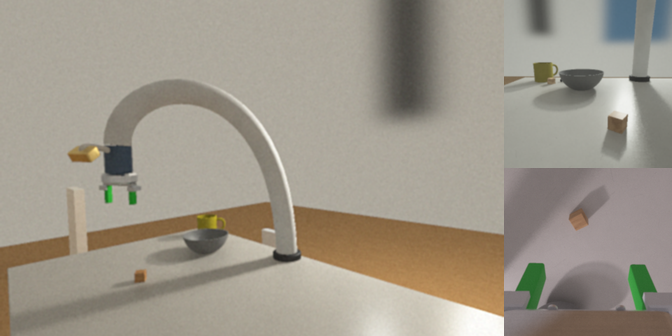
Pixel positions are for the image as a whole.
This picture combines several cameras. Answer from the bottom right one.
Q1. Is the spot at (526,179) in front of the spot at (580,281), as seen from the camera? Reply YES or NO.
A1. YES

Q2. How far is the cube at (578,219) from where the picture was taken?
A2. 13 inches

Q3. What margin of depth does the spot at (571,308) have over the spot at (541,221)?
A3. 3 inches

